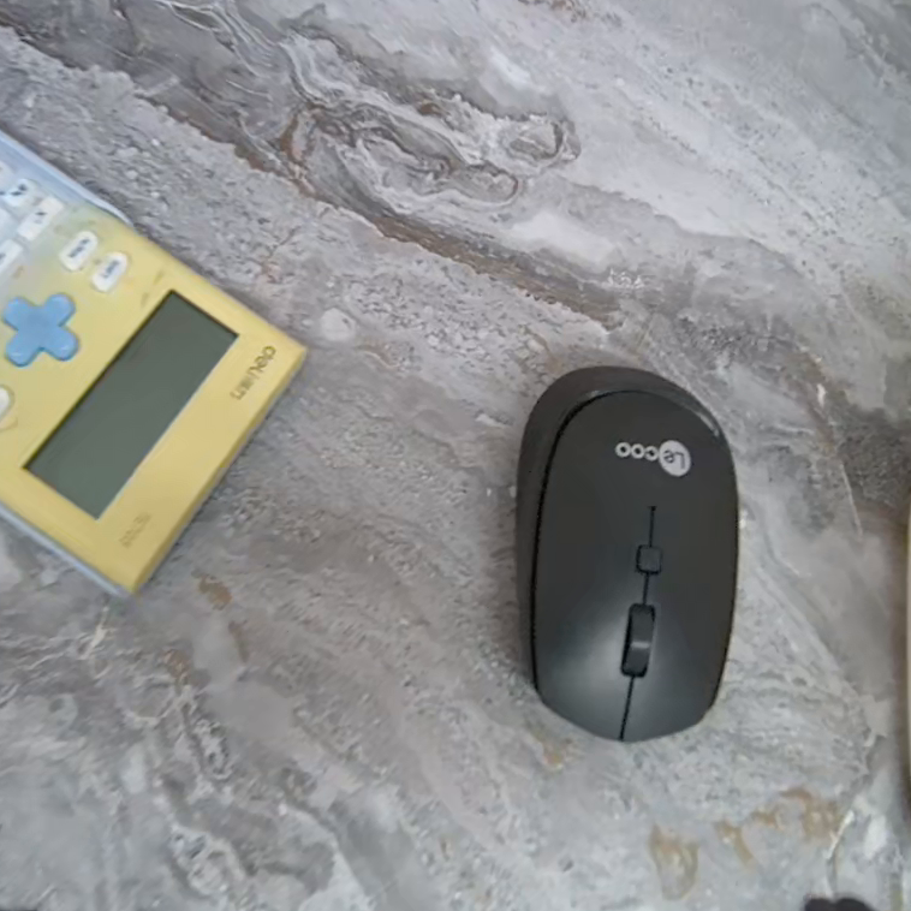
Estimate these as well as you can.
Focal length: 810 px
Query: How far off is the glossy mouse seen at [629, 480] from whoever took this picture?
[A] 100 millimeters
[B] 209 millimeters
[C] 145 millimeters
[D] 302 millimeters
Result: B
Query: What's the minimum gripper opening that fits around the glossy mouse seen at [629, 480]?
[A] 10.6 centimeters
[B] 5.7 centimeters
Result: B
